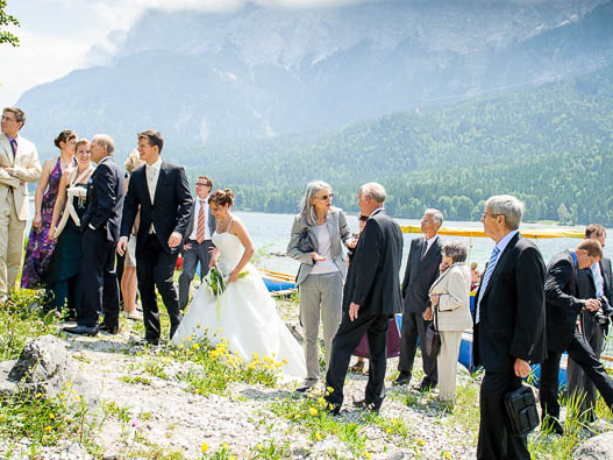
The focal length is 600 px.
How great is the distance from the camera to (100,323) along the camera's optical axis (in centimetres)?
815

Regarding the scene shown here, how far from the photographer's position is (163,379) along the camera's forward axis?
243 inches

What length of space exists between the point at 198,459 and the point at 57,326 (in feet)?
12.5

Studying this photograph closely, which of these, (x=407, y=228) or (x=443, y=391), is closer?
(x=443, y=391)

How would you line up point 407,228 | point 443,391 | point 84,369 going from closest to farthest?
point 84,369, point 443,391, point 407,228

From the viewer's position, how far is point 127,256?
9.07 m

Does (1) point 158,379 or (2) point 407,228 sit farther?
(2) point 407,228

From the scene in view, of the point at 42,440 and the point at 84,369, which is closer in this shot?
the point at 42,440

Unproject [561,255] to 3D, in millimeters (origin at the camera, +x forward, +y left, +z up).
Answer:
(6748, -2900, -290)

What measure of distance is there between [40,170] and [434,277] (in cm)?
539

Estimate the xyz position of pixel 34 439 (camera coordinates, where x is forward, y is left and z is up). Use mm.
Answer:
(4209, 1843, -1421)

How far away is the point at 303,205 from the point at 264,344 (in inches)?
68.3

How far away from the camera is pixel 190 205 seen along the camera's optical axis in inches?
283

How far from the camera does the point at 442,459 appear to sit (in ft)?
17.4

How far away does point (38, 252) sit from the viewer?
810 centimetres

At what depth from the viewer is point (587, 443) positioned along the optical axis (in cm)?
562

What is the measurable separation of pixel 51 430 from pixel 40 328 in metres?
3.02

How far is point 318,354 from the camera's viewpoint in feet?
21.9

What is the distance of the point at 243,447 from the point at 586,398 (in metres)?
4.73

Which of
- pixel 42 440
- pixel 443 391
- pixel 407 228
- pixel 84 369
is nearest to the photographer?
pixel 42 440

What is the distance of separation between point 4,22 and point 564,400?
1305 cm

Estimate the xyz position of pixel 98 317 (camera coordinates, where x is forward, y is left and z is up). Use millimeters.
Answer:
(7680, 2591, -1087)

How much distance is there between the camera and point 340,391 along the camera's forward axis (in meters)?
5.99
